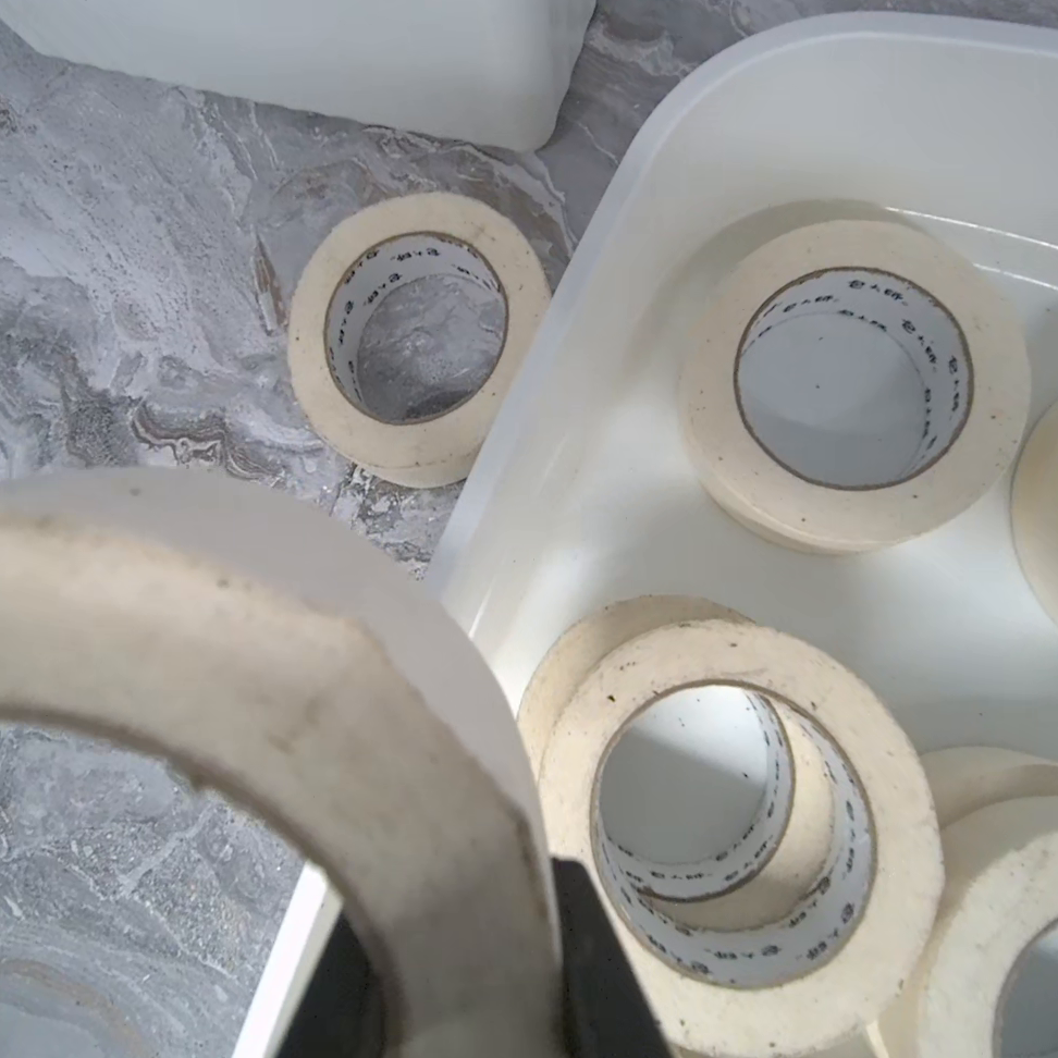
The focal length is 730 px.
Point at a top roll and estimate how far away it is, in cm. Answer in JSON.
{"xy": [856, 433], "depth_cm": 30.5}
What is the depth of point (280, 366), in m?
0.35
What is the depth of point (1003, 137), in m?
0.26
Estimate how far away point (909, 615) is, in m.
0.29
